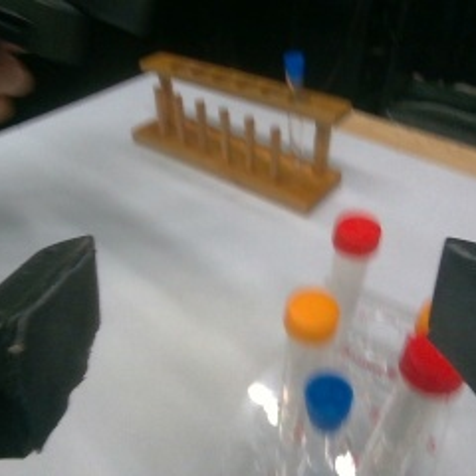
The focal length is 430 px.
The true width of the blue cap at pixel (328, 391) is 1.5 centimetres.
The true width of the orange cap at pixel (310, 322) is 1.9 centimetres.
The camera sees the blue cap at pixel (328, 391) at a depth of 14.6 centimetres.
